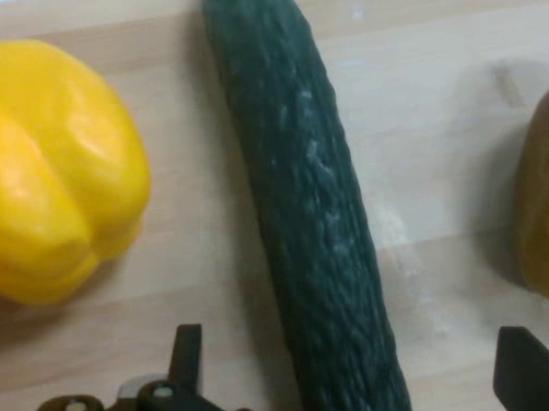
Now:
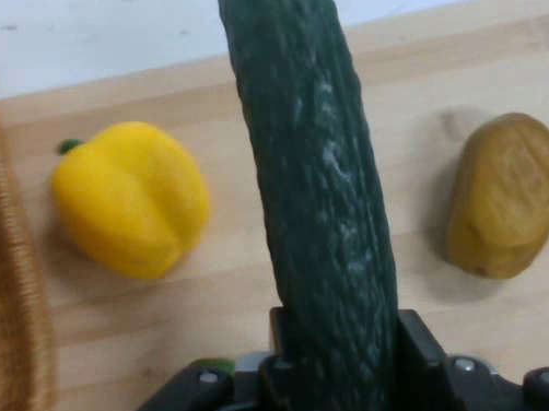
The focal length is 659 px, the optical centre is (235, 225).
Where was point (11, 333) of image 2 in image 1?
out of view
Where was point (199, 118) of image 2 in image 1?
[138, 62]
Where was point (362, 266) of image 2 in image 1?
moved
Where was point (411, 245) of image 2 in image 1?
[456, 255]
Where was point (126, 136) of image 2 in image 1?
[5, 57]
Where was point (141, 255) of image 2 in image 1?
[28, 261]
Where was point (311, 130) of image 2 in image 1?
moved
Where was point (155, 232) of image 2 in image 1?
[51, 221]
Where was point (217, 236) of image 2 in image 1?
[160, 238]
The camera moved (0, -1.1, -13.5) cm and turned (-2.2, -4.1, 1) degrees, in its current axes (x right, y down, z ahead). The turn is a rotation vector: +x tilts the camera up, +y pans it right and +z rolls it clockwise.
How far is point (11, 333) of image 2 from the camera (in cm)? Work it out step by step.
In image 1: out of view, so can't triangulate
Depth ≈ 36.7 cm
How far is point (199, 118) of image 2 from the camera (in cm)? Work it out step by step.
In image 1: (138, 62)
Lens distortion: small
Without the rotation = (138, 62) rotated by (2.2, 4.1, -1) degrees = (182, 38)
Disparity in y = 38 - 118 = -80 px
Pixels from centre = 38 - 225 = -187 px
Depth = (focal length * move down - pixels from centre * move ahead) / disparity = (659 * (-1.1) - (-187) * (-13.5)) / (-80) = (-724.9 - 2524.5) / (-80) = -3249.4 / (-80) = 40.6 cm
